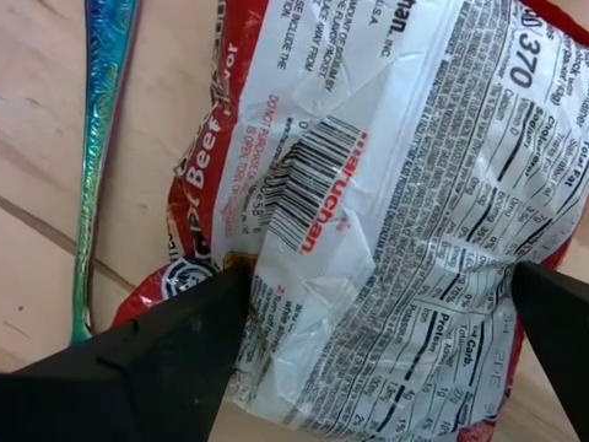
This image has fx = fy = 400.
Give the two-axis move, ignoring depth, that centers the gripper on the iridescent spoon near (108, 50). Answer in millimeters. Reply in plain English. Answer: I'd say 82 mm left and 61 mm up.
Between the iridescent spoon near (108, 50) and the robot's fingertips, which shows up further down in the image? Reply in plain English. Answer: In the image, the robot's fingertips appear further down.
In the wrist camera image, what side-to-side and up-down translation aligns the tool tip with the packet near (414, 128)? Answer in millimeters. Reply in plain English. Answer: 2 mm right and 44 mm up.
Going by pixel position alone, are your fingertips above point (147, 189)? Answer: No.
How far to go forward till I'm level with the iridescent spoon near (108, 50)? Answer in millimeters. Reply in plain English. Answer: Approx. 28 mm.
